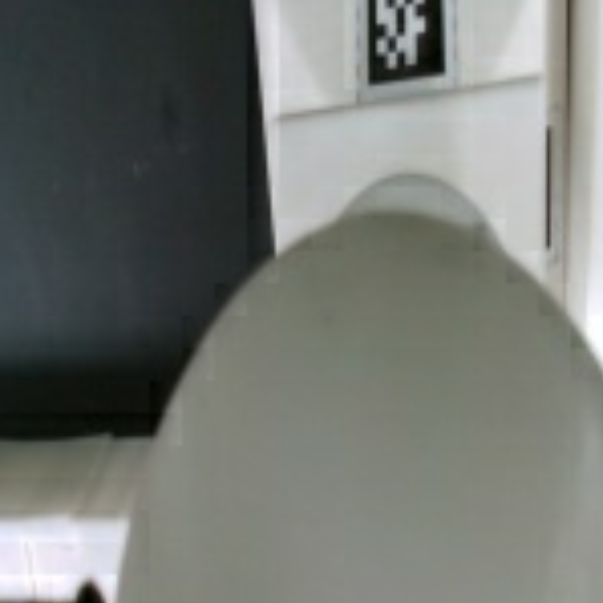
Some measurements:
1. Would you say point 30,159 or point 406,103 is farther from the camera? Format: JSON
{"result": "point 30,159"}
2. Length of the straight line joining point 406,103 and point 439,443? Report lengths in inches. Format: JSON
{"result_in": 2.9}
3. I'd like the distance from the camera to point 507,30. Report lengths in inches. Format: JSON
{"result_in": 6.6}
